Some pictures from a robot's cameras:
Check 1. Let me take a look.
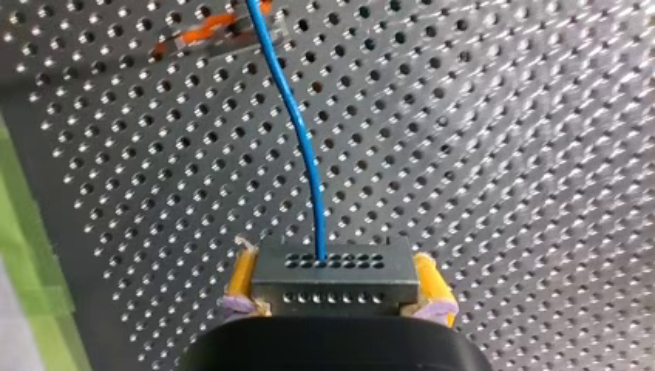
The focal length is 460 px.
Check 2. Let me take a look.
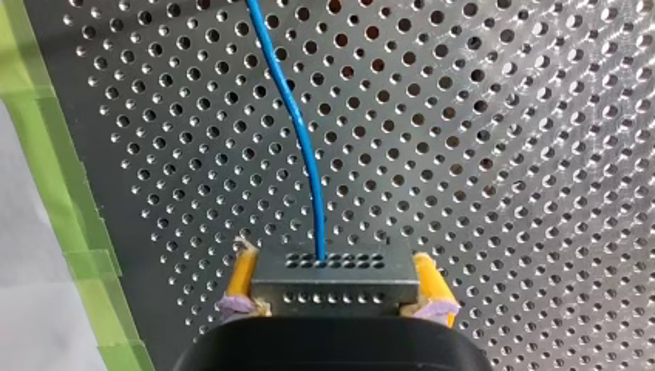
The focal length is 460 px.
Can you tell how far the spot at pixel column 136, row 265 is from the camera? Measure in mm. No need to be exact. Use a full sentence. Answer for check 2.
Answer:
Relative to the camera, the spot at pixel column 136, row 265 sits at a depth of 371 mm.
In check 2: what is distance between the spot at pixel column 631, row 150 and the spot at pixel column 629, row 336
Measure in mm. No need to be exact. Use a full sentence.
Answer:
In the real scene, the spot at pixel column 631, row 150 and the spot at pixel column 629, row 336 are separated by 153 mm, point to point.
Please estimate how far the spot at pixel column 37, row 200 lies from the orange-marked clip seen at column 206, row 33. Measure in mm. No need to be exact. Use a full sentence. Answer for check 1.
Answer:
The orange-marked clip seen at column 206, row 33 lies at a distance from the spot at pixel column 37, row 200 of about 178 mm.
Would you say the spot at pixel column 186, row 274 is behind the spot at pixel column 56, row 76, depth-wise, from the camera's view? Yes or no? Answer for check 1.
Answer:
Yes.
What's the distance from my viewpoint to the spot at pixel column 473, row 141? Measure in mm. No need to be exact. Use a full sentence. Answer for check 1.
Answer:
The spot at pixel column 473, row 141 has a depth from the camera of 327 mm.
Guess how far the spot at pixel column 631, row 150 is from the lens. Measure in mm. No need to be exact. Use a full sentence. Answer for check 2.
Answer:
The distance between the lens and the spot at pixel column 631, row 150 is 309 mm.
